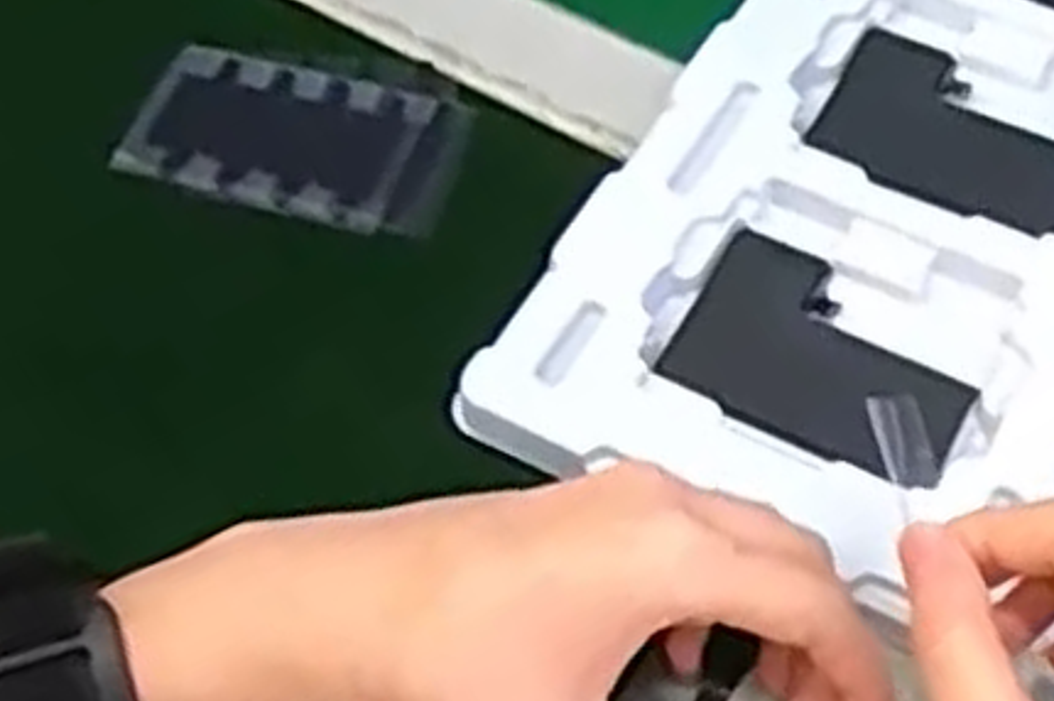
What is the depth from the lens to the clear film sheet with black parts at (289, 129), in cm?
50.1
